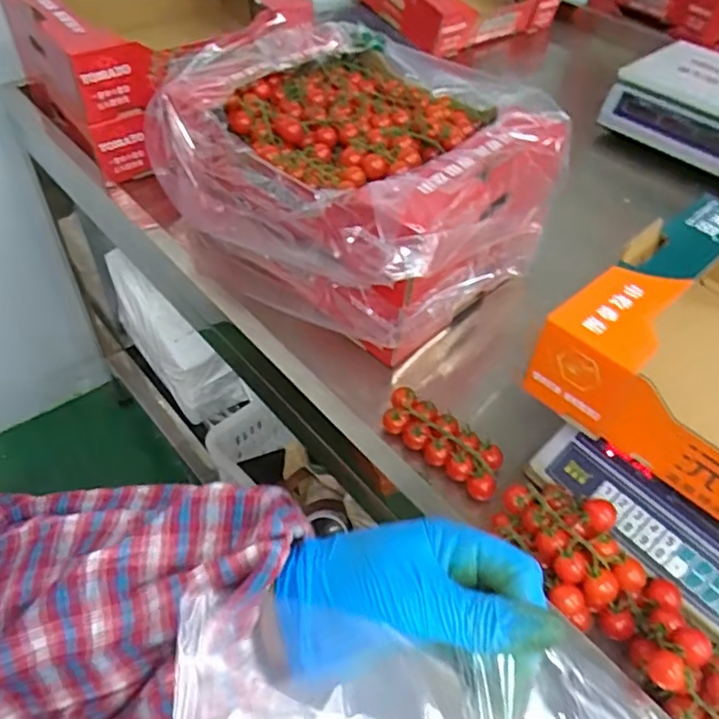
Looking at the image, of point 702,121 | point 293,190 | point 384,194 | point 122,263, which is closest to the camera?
point 384,194

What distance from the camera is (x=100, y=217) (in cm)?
92.5

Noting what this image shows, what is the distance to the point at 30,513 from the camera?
28.6cm

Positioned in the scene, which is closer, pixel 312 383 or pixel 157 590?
pixel 157 590

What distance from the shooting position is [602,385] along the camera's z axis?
0.492m

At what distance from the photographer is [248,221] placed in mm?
754

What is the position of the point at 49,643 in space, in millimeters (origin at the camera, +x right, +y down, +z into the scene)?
(-121, 111, 241)

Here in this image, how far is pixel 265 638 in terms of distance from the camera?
23.7 centimetres

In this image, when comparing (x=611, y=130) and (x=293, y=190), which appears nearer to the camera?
(x=293, y=190)

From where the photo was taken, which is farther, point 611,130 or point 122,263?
point 122,263

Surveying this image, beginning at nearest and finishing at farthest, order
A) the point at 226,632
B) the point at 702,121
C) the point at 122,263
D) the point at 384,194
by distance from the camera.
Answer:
the point at 226,632 → the point at 384,194 → the point at 702,121 → the point at 122,263

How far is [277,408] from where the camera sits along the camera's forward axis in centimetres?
76.2

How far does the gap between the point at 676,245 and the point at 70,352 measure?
133.5 cm

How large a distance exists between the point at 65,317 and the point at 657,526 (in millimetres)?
1290

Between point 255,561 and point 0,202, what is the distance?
1194mm

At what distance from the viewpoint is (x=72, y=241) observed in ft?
4.797

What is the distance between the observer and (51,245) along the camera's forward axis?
4.097 feet

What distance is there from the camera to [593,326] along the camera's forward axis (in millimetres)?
495

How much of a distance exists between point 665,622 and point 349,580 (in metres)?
0.351

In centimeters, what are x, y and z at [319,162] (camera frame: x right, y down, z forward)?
(-4.4, -21.7, 68.1)

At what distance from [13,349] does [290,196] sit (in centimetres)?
105.2

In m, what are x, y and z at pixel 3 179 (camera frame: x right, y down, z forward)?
(-0.655, -0.332, 1.136)

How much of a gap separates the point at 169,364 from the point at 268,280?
0.608 meters
